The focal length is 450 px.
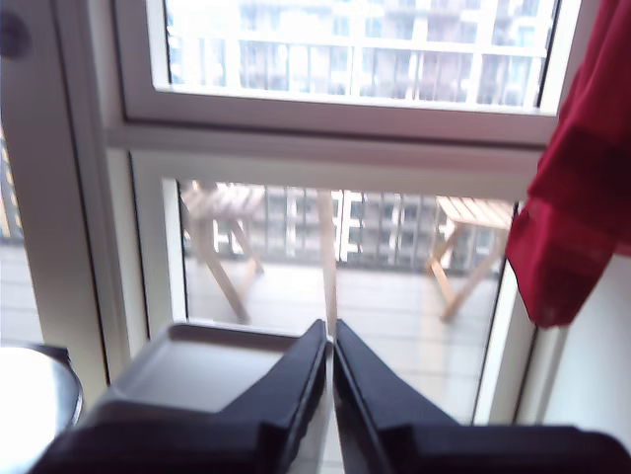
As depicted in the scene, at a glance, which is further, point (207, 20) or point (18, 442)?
point (207, 20)

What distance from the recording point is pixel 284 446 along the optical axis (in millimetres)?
70

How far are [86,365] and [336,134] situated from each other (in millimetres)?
566

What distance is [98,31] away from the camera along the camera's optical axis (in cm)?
57.0

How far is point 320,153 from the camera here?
61.5cm

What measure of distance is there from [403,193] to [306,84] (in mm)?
207

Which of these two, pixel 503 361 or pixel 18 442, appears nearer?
pixel 18 442

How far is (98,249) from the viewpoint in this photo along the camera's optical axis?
0.67m

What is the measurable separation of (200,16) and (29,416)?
525 mm

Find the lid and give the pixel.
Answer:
(197, 370)

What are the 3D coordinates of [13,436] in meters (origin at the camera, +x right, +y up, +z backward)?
(-0.311, -0.202, -0.451)

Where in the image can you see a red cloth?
(582,189)

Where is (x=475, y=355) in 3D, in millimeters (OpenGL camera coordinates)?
(276, -213, -805)

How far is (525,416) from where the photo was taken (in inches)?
29.69

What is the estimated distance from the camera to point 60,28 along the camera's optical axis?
56.7 cm

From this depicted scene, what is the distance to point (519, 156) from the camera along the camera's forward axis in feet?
1.97

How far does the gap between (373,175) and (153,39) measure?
34.6 cm

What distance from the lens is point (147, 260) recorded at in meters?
0.72

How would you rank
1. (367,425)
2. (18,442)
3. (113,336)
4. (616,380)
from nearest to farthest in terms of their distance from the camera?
(367,425)
(18,442)
(616,380)
(113,336)
